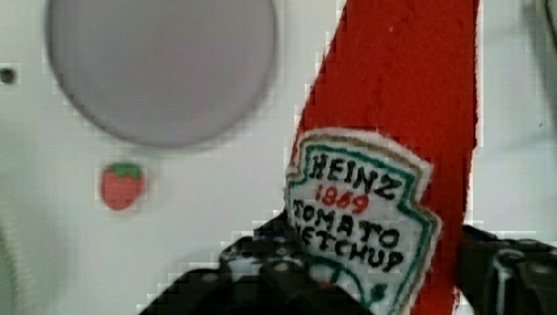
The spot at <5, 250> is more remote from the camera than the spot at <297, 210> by 11 inches.
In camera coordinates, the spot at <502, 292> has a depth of 5 inches.
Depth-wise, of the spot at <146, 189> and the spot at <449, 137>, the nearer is the spot at <449, 137>.
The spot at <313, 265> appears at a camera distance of 5 inches.
